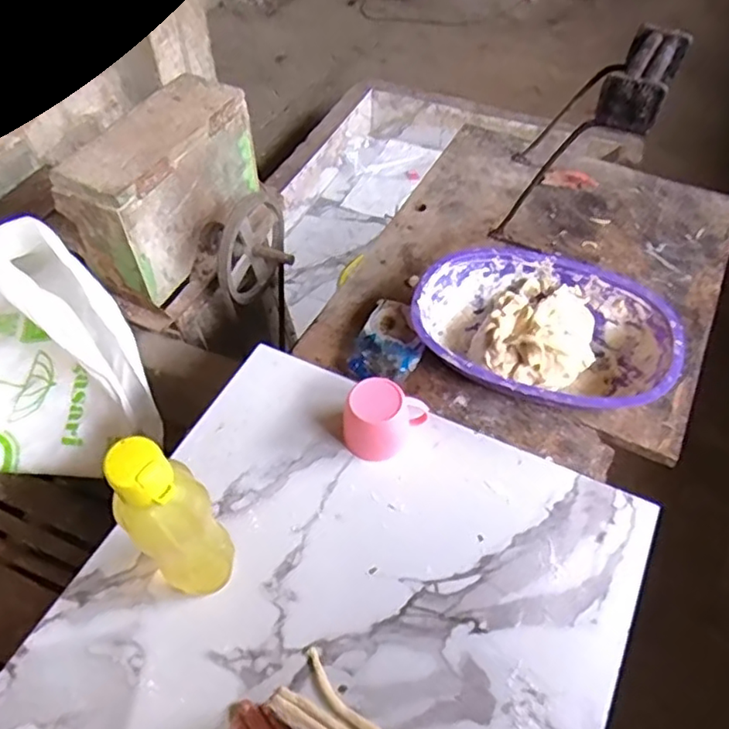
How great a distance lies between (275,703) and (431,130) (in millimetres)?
2271

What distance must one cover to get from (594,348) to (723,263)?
0.269 metres

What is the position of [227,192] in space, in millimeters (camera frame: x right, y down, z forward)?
(-252, -318, 1145)

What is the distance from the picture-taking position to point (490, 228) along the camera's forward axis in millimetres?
951

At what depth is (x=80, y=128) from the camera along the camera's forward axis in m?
1.734

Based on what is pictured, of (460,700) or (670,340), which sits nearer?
(460,700)

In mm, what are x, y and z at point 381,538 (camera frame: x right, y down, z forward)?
(18, 176, 630)

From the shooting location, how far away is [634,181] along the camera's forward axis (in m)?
1.003

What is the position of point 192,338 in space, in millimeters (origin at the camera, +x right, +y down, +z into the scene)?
(-304, -46, 1093)

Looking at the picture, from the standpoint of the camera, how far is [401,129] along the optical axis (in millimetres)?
2486

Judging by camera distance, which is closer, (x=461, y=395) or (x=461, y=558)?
(x=461, y=558)

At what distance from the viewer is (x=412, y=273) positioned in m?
0.900

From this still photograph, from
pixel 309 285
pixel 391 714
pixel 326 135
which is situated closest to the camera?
pixel 391 714

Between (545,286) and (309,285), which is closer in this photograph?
(545,286)

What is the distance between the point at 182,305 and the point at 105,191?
9.73 inches

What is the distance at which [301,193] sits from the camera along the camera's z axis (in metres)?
2.196

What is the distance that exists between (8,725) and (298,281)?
163.5 cm

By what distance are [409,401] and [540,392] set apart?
5.54 inches

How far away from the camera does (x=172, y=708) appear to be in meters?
0.537

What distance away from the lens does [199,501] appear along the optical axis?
50.4cm

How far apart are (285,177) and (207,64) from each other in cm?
42.8

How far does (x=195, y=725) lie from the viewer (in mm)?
531

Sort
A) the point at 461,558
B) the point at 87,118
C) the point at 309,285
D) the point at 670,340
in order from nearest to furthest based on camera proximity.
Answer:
1. the point at 461,558
2. the point at 670,340
3. the point at 87,118
4. the point at 309,285
